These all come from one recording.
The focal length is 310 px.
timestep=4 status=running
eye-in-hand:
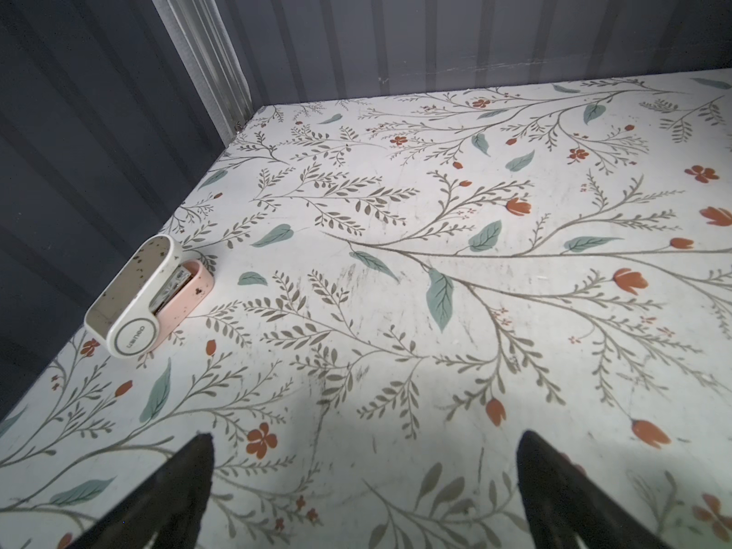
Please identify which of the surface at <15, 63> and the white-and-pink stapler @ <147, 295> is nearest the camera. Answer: the white-and-pink stapler @ <147, 295>
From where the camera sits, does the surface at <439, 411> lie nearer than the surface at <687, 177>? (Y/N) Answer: Y
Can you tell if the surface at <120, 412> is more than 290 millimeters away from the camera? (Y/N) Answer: N
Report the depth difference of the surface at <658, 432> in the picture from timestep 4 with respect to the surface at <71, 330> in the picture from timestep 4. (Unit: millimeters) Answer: -144 millimeters
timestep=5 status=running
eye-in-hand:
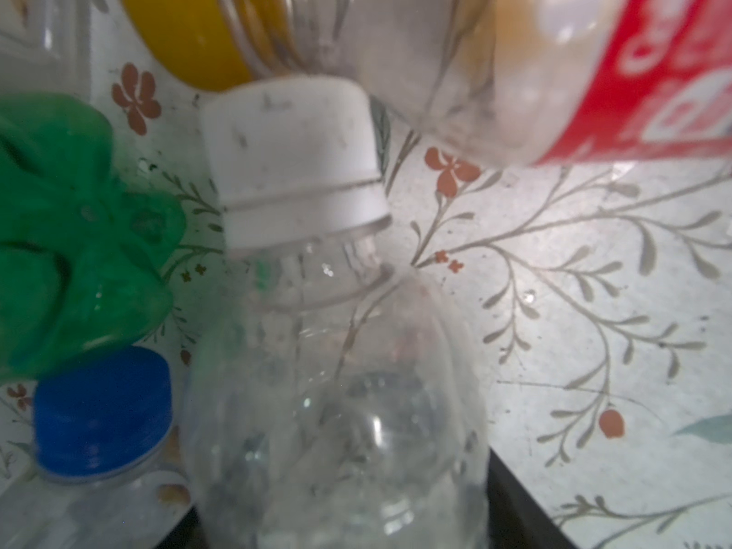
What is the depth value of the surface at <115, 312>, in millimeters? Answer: 71 millimeters
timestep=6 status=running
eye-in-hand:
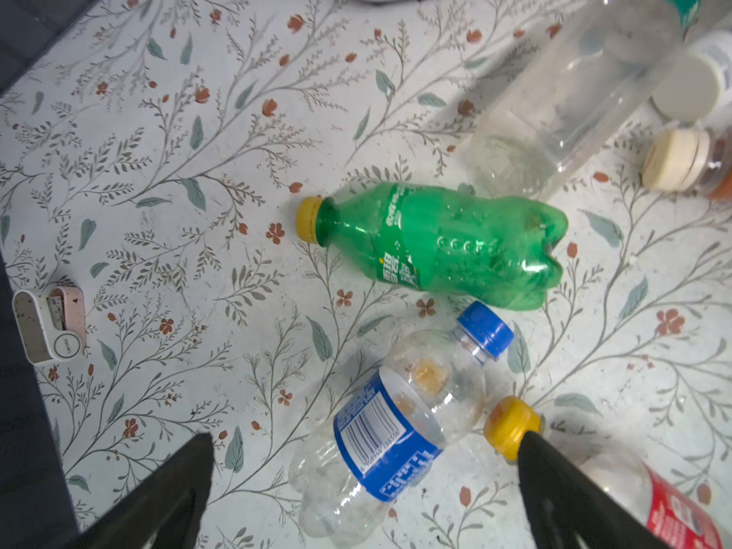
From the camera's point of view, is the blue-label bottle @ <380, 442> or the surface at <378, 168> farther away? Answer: the surface at <378, 168>
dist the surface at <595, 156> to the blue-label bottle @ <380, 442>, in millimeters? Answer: 220 millimeters
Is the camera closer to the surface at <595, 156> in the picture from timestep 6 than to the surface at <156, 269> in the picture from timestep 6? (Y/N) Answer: Y
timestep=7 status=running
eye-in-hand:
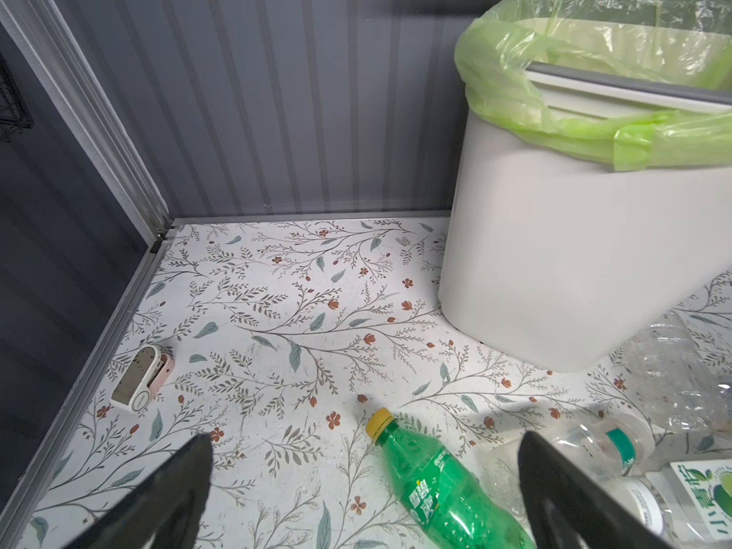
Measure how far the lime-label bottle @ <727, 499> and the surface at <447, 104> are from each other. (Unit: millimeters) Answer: 508 millimeters
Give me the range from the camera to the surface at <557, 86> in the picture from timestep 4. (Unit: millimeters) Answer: 299 millimeters
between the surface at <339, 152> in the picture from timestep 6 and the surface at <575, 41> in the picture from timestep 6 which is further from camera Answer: the surface at <339, 152> in the picture from timestep 6
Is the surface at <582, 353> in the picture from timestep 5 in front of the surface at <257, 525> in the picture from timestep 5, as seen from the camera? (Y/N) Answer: N
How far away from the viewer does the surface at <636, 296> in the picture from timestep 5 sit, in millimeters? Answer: 87 millimeters
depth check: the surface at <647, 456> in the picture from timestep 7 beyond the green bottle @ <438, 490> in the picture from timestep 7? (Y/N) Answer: Y
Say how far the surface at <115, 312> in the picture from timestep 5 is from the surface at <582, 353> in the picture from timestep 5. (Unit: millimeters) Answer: 126 millimeters
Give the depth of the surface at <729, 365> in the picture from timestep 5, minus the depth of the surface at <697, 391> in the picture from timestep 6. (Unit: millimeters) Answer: -96 millimeters
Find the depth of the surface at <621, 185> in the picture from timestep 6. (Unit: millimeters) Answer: 204 millimeters
